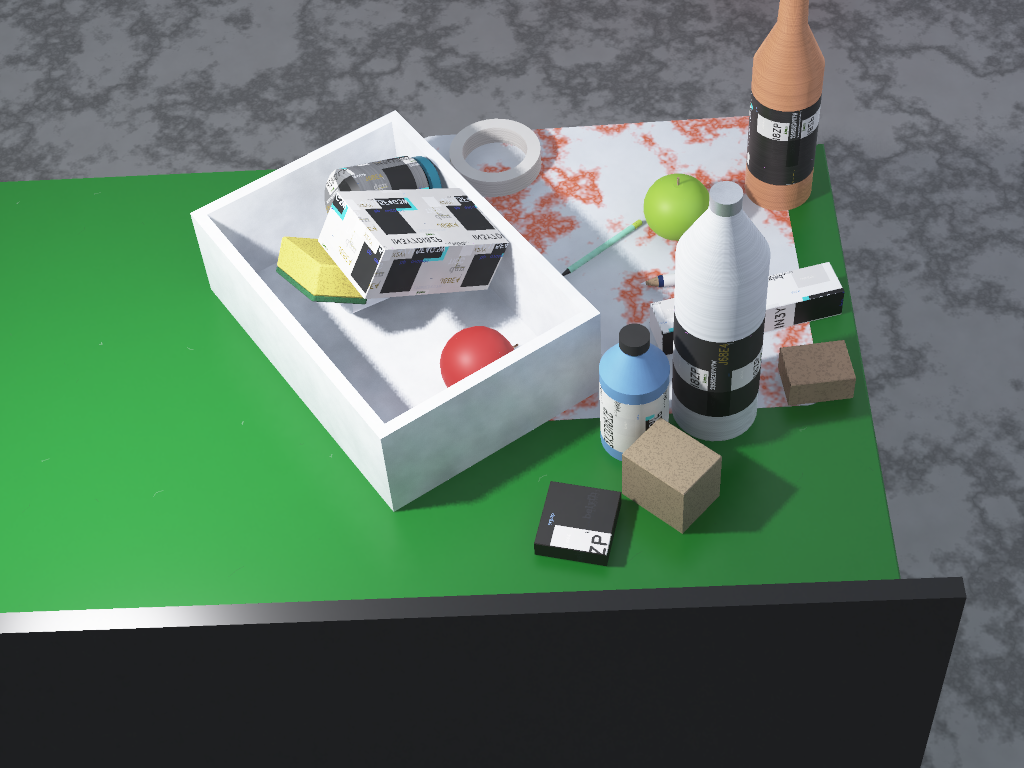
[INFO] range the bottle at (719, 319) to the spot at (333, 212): 1.3 feet
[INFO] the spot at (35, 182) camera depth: 6.9 feet
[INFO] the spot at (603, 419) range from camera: 5.8 feet
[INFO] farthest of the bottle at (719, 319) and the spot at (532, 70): the spot at (532, 70)
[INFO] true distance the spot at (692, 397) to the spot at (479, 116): 4.8 feet
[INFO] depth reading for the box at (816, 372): 5.9 feet
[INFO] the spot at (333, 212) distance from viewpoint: 5.8 feet
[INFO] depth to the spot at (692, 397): 5.8 feet
